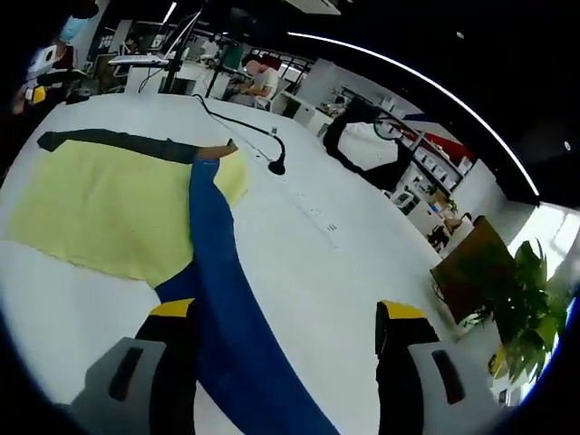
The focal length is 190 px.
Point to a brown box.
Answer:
[471,272]

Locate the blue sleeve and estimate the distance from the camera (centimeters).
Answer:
(227, 281), 16.6 centimeters

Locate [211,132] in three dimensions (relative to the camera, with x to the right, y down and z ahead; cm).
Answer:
(-18.2, -20.0, 39.9)

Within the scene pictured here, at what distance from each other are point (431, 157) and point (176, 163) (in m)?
4.946

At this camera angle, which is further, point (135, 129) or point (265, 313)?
point (135, 129)

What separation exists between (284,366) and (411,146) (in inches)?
195.45

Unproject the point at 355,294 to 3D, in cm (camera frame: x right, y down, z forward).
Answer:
(9.6, 11.1, 24.5)

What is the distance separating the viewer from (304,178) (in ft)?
1.464

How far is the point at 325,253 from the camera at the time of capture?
0.923ft

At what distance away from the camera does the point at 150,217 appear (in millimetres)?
166

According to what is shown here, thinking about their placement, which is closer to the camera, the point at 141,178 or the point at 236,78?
the point at 141,178

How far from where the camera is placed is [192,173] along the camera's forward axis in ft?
0.675

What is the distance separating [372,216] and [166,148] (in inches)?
20.19

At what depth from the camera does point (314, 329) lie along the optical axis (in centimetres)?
17.8

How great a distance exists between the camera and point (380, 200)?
666 millimetres

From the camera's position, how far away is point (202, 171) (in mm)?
220

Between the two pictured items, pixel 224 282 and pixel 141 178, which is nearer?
pixel 224 282

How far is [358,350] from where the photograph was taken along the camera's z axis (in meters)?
0.175

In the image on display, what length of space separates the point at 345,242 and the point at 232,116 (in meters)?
0.533
